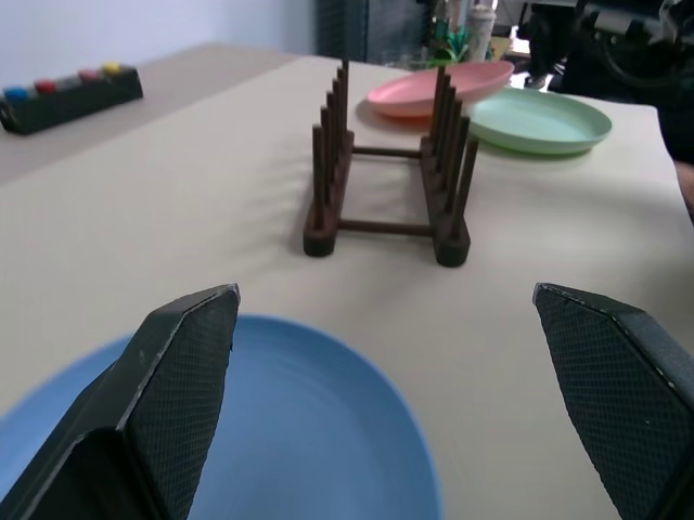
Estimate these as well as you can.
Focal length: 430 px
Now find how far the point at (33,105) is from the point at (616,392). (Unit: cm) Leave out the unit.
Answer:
64.2
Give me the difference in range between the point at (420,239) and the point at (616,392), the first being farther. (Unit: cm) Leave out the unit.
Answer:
28.7
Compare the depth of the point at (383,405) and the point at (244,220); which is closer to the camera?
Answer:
point at (383,405)
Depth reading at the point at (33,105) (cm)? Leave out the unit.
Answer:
50.5
